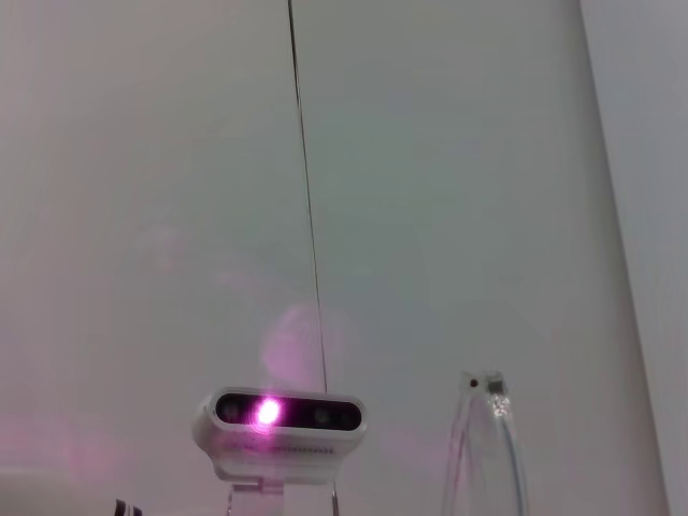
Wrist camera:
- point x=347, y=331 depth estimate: 71 centimetres
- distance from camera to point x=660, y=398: 67 centimetres
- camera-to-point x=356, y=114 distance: 74 centimetres
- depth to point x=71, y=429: 68 centimetres
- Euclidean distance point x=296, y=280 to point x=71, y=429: 28 centimetres
